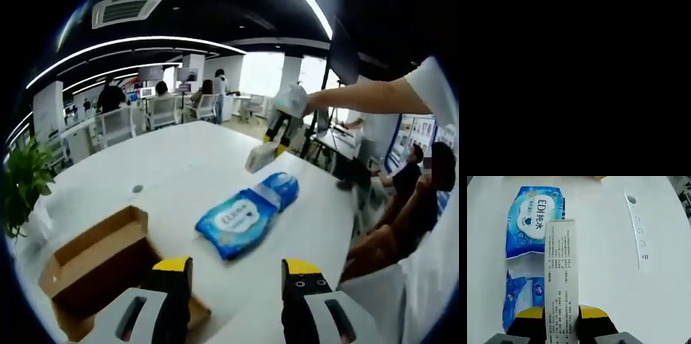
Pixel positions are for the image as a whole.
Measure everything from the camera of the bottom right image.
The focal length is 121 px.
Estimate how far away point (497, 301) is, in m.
0.224
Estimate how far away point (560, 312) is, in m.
0.087
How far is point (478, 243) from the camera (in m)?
0.249
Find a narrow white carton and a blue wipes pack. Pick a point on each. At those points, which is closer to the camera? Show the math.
Narrow white carton: at (561, 284), depth ≈ 9.2 cm
Blue wipes pack: at (531, 229), depth ≈ 23.1 cm
Depths: 9.2 < 23.1
Answer: narrow white carton
